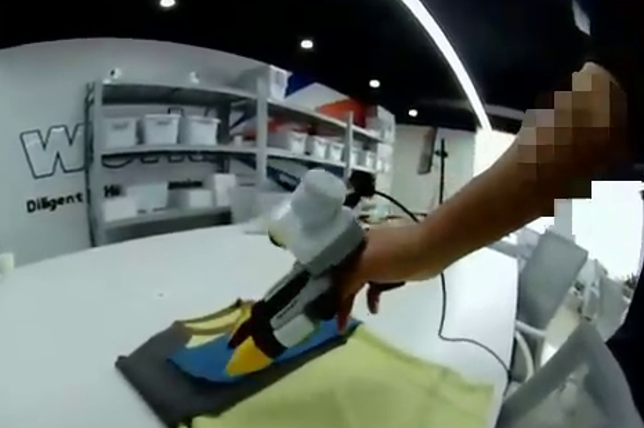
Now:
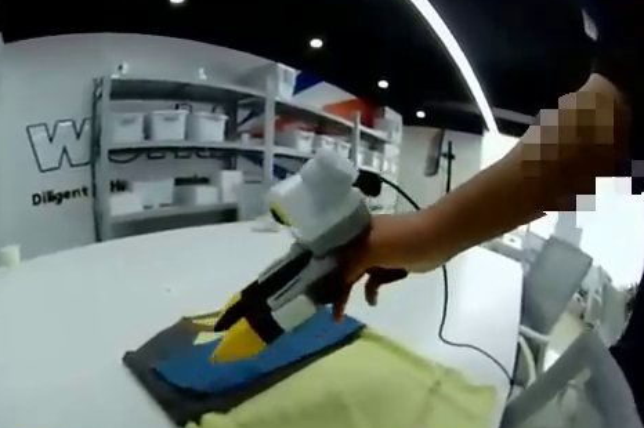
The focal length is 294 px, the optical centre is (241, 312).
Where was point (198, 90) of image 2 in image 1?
[190, 94]
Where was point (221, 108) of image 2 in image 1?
[214, 111]
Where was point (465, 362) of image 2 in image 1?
[463, 361]
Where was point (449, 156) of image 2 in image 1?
[442, 154]
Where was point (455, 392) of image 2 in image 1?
[453, 392]
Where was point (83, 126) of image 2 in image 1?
[76, 132]
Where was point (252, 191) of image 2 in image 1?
[246, 193]
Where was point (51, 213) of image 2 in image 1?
[46, 219]
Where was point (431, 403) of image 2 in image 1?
[429, 403]
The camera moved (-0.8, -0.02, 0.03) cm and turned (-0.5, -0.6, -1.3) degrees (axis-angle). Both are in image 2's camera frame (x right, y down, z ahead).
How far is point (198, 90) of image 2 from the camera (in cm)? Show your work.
In image 1: (190, 94)
Lens distortion: too large to triangulate
Depth: about 202.6 cm
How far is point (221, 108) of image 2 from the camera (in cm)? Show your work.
In image 1: (214, 111)
Lens distortion: too large to triangulate
Depth: about 262.5 cm
